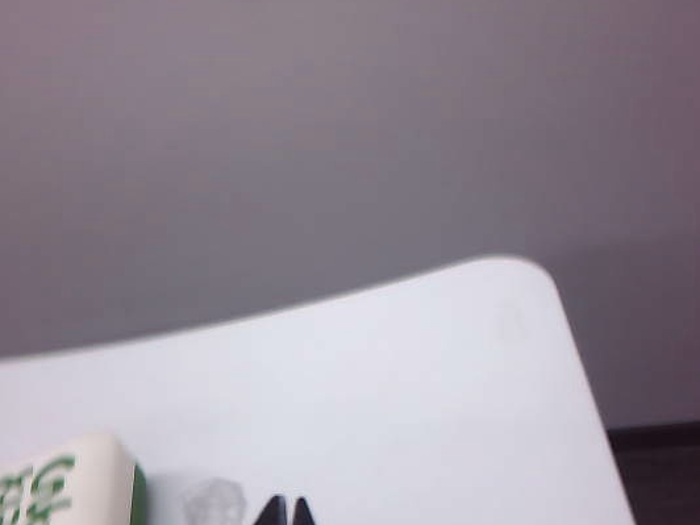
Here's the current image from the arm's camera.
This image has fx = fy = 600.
the spot at pixel (511, 32) rearward offset from the block seen at (45, 512): 12.4 in
the spot at pixel (178, 226) distance from lens: 31.6 in
line length the block seen at (45, 512) to the spot at pixel (178, 226): 20.8 in
the spot at pixel (295, 184) depth estimate: 29.6 in
the spot at pixel (323, 169) distance from viewpoint: 28.9 in
camera depth of the spot at pixel (30, 17): 25.8 in
distance from the spot at pixel (30, 17) to the spot at pixel (528, 176): 23.1 in
